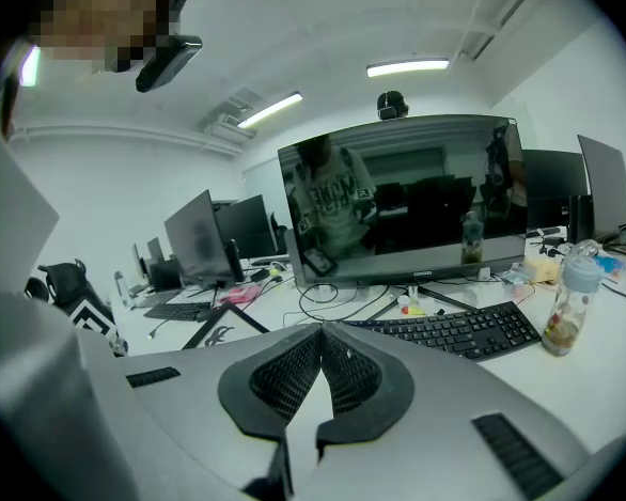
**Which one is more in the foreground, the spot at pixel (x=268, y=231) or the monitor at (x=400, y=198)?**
the monitor at (x=400, y=198)

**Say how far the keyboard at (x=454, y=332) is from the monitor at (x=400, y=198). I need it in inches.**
11.7 in

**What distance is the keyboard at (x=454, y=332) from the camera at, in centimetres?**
23.0 cm

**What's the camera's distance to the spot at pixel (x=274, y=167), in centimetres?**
316.0 cm

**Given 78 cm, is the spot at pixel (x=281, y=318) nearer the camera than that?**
yep

